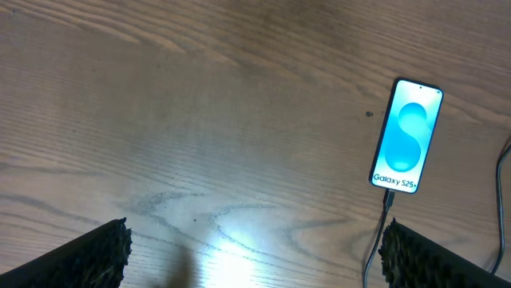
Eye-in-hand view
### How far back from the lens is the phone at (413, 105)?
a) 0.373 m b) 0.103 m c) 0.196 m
a)

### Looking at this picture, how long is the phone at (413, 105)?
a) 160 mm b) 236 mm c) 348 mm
a)

